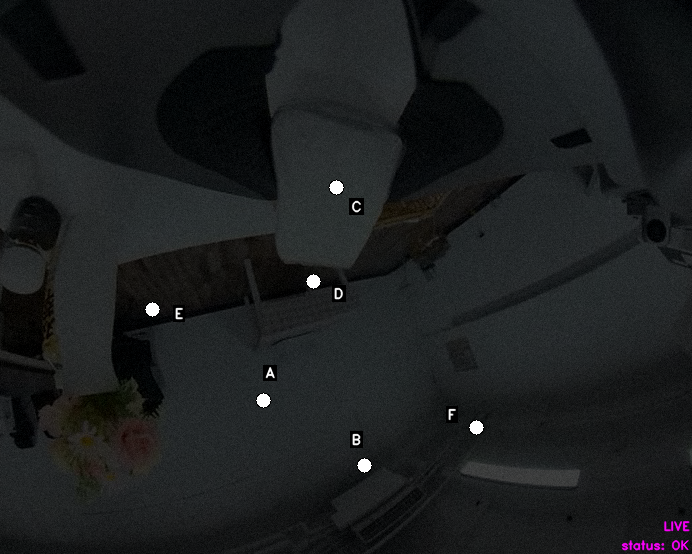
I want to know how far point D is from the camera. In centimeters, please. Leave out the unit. 293
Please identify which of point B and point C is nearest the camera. point C
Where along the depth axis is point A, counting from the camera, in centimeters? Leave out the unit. 204
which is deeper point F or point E point F
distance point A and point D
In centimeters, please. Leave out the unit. 172
